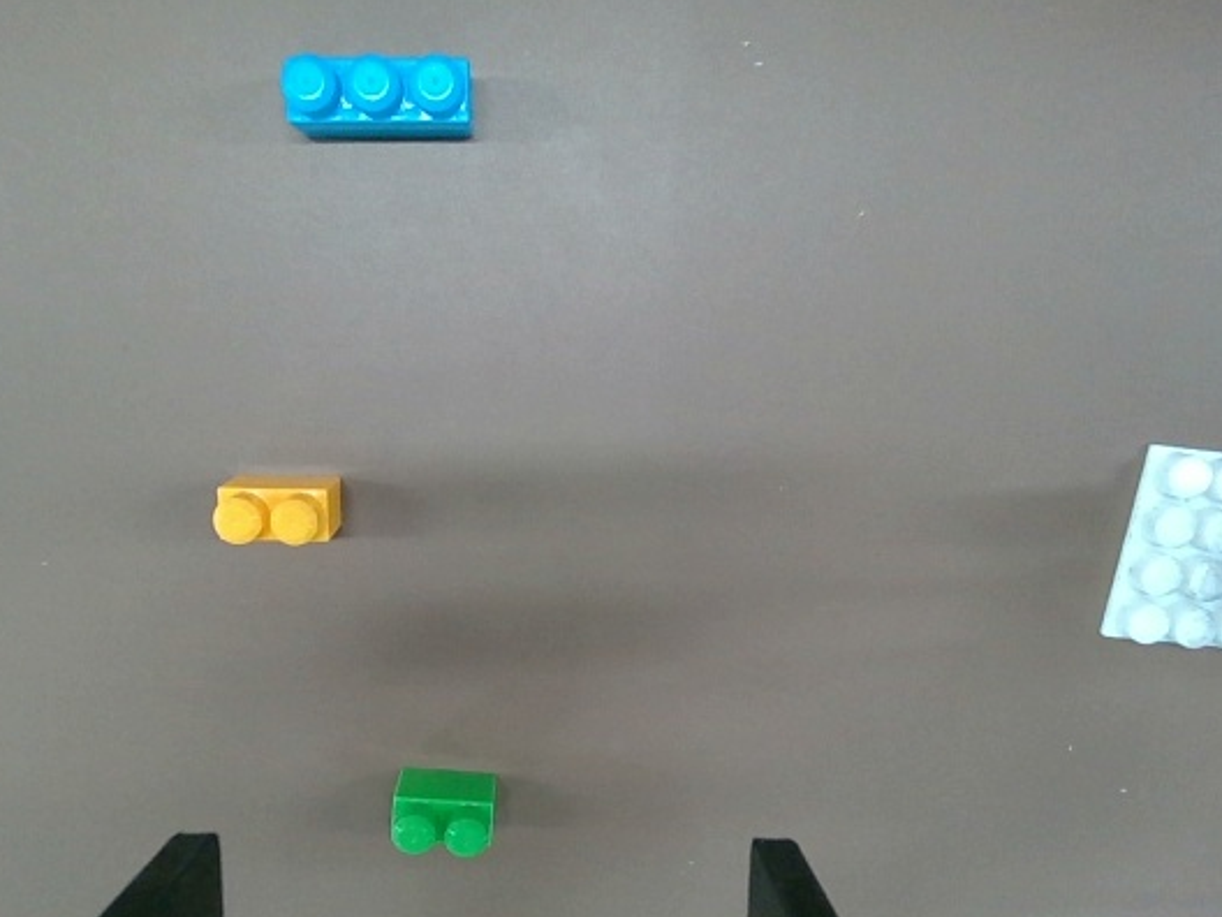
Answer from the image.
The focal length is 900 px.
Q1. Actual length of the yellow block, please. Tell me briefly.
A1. Measured end to end, the yellow block is approximately 2.6 in.

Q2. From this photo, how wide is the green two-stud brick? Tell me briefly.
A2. Edge to edge, the green two-stud brick spans 2.5 in.

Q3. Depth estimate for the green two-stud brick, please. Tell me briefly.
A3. The estimated depth of the green two-stud brick from the camera is 21.9 in.

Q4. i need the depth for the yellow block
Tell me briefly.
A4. The yellow block appears at a camera distance of 19.4 in.

